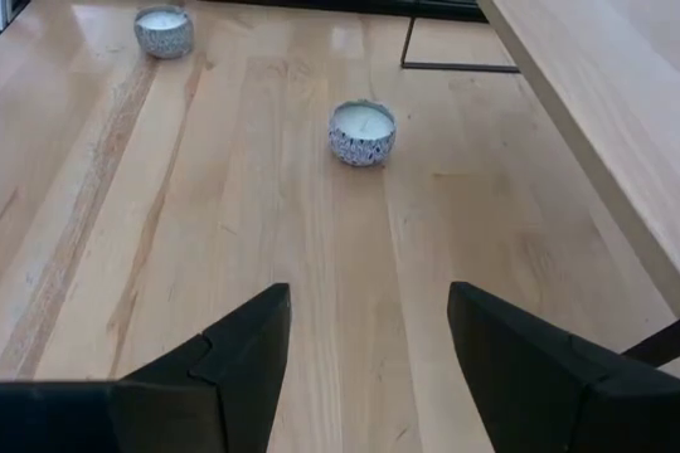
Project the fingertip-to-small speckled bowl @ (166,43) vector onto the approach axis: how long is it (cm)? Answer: 39 cm
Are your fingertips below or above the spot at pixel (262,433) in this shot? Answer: Above
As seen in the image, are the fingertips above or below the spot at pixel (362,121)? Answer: Below
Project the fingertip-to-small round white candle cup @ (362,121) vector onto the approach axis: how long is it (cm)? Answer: 28 cm
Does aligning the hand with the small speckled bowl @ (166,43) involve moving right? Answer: Nope
